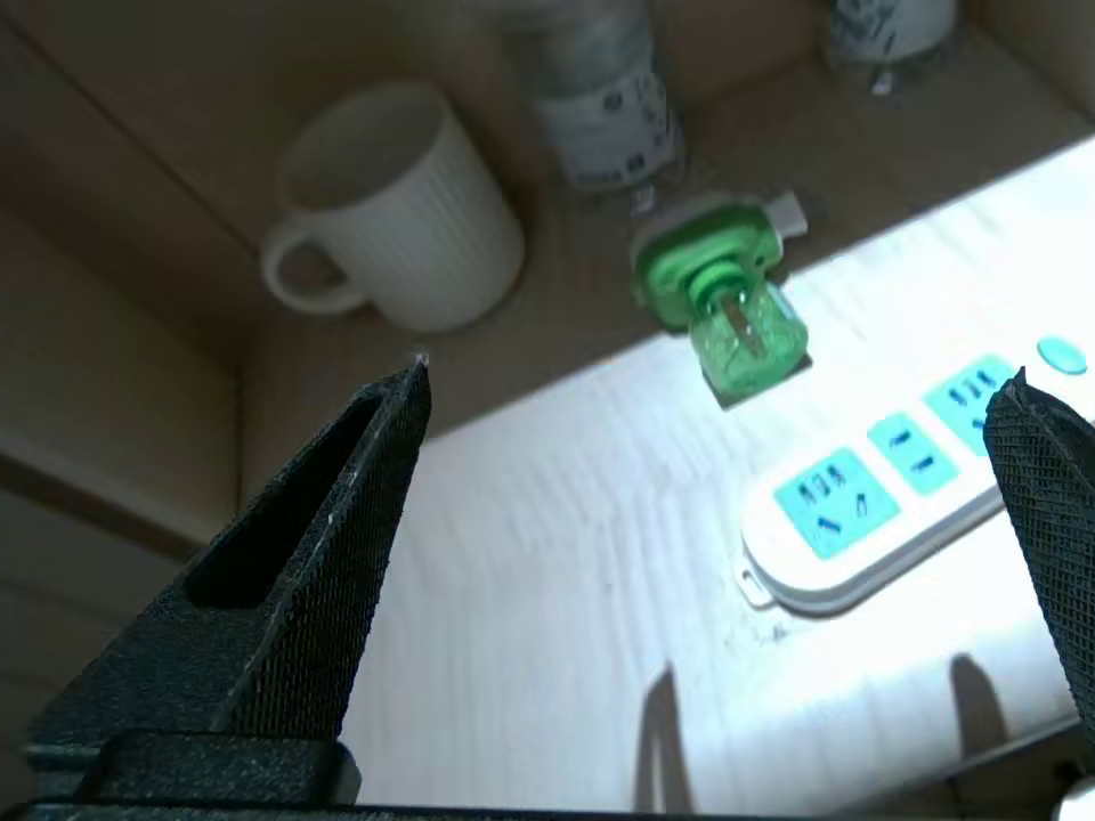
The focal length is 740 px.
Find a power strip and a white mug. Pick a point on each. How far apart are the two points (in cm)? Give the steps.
Power strip: at (878, 492), depth ≈ 25.9 cm
White mug: at (391, 197), depth ≈ 33.2 cm
Gap across the image ≈ 23.2 cm
Depth gap = 33.2 − 25.9 = 7.3 cm
Total distance = √(gap across the image² + depth gap²) = √(23.2² + 7.3²) = 24.3 cm
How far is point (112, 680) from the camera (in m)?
0.068
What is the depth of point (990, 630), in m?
0.253
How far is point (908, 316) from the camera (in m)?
0.326
